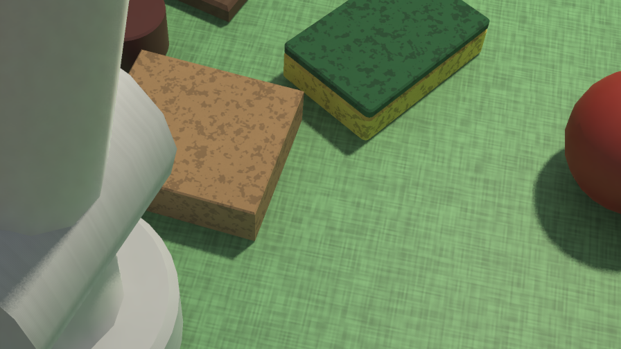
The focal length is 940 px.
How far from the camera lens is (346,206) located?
459 mm

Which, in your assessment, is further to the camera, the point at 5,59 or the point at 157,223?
the point at 157,223

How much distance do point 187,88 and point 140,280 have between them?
0.378 ft

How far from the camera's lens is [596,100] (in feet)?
1.43

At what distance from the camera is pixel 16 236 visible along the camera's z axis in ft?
0.93

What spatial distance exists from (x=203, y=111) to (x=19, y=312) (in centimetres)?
19.4

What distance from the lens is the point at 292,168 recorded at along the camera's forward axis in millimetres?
471

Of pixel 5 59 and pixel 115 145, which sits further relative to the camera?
pixel 115 145

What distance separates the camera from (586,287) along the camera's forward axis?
440mm

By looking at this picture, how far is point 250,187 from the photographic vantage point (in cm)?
43.4

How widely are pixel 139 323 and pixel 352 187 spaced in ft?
0.45

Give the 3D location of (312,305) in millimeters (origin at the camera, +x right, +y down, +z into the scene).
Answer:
(1, 59, 427)

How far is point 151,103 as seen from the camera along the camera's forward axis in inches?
12.79

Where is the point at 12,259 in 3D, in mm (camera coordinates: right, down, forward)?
(-89, 25, 281)

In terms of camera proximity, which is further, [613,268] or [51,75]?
[613,268]

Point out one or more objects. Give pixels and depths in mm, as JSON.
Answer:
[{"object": "sponge", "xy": [382, 57], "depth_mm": 484}, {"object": "box", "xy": [220, 141], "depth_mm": 448}]

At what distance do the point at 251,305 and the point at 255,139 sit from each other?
7.9 centimetres

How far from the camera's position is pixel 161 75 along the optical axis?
0.47 metres
